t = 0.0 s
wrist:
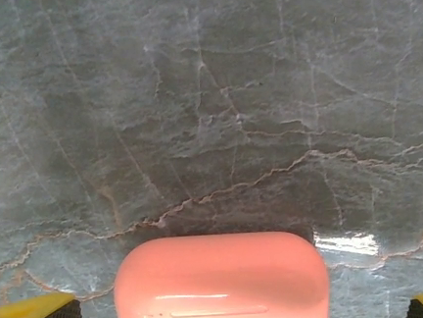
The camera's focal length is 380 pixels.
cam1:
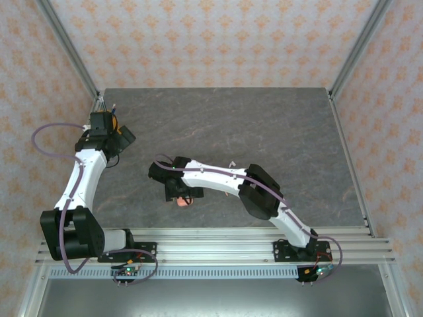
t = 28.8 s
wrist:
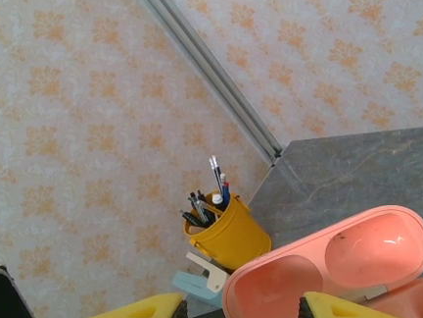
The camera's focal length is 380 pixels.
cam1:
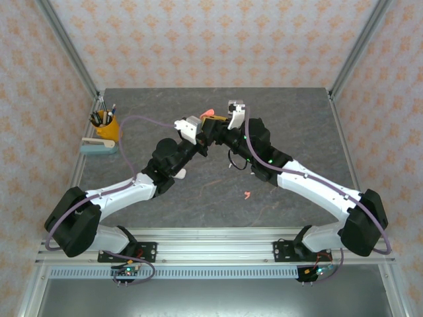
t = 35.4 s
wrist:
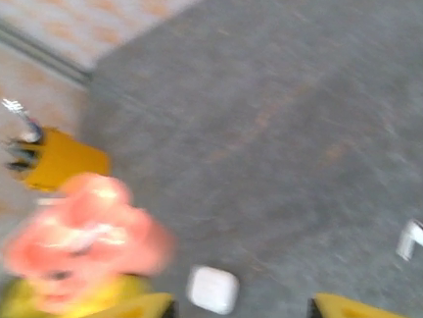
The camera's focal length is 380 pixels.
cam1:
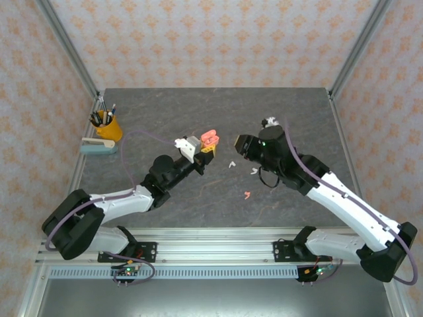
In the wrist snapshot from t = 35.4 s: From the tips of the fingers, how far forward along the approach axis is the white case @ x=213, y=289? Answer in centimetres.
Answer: About 24.9 cm
